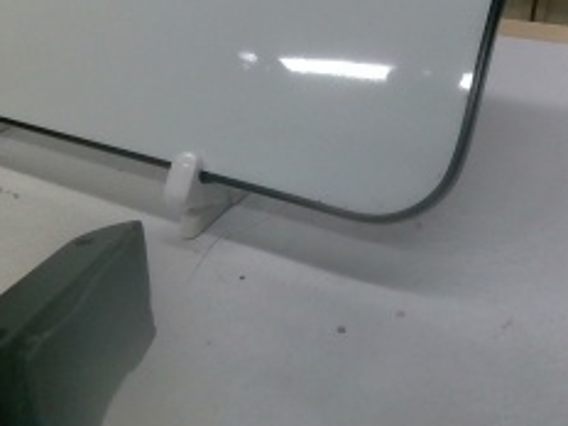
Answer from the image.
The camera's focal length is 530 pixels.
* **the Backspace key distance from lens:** no Backspace key in this image
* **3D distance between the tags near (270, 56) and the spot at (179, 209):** no tags in this image
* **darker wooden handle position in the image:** no darker wooden handle in this image
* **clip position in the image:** (184, 189)
